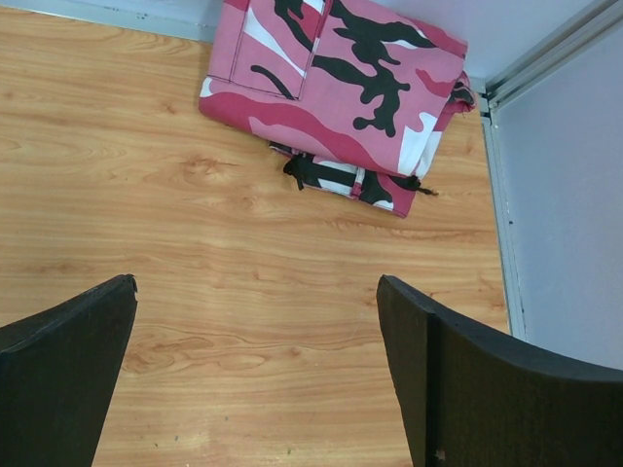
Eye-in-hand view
Find the depth of the folded pink camouflage cloth at (340, 88). I need it in mm.
414
Find the depth of the surface at (418, 287). I need it in mm.
475
Find the depth of the surface at (238, 206). I need it in mm.
423
Find the depth of the surface at (563, 252). I need it in mm.
532
